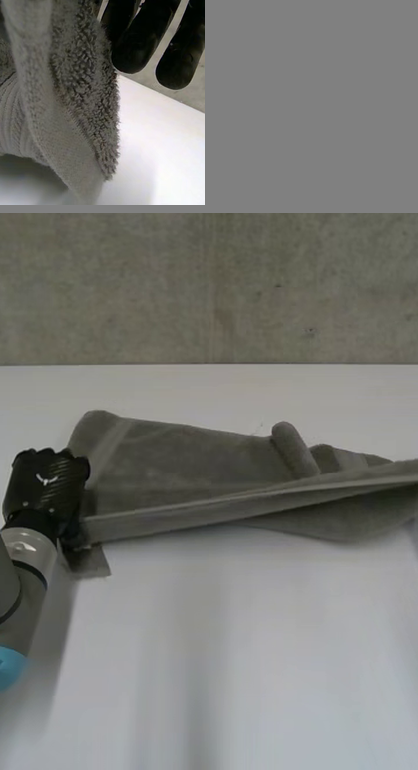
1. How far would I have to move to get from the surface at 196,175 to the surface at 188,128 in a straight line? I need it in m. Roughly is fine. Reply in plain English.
The direct distance between the surface at 196,175 and the surface at 188,128 works out to 0.17 m.
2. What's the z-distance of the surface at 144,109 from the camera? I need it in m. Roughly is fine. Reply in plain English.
The estimated depth of the surface at 144,109 from the camera is 0.53 m.
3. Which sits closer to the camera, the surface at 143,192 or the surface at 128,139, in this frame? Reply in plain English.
The surface at 143,192 and the surface at 128,139 differ in depth, and the closer of them is the surface at 143,192.
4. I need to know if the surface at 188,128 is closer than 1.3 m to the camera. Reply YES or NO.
YES
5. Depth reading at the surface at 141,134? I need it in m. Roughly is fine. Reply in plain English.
The surface at 141,134 is at a depth of 0.43 m.
